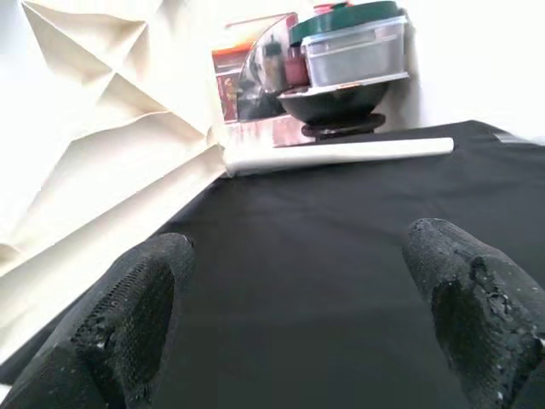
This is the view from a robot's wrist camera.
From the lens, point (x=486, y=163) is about 48 centimeters away.
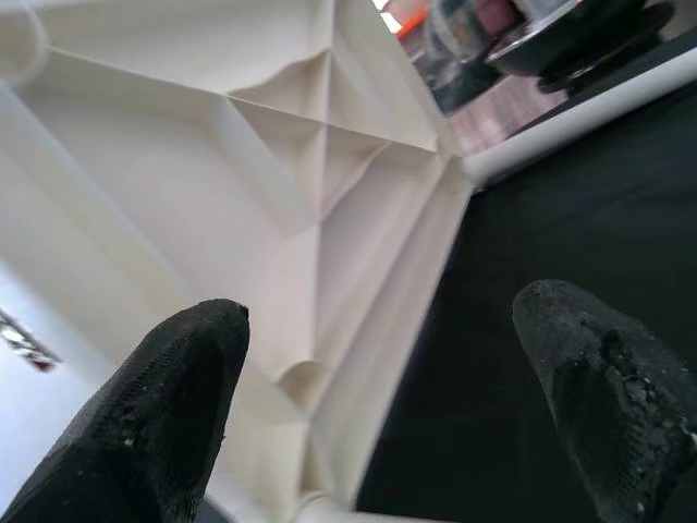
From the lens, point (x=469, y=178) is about 55 centimeters away.
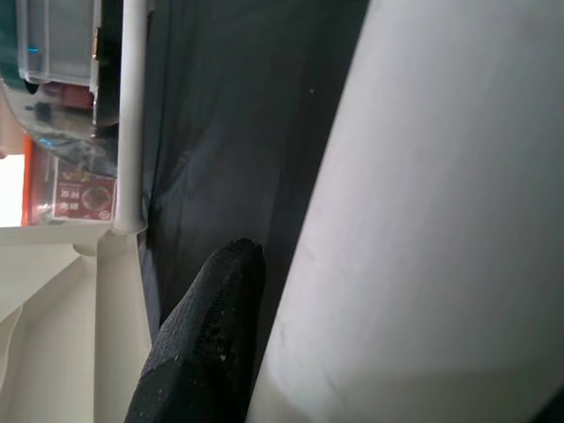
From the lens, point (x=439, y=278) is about 5 centimeters away.
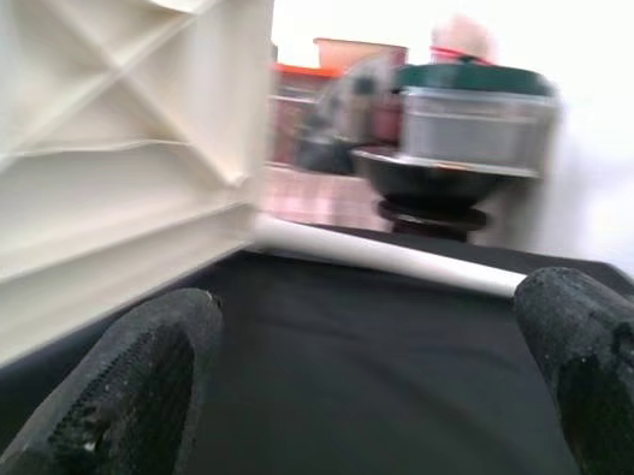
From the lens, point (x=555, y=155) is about 87 centimeters away.
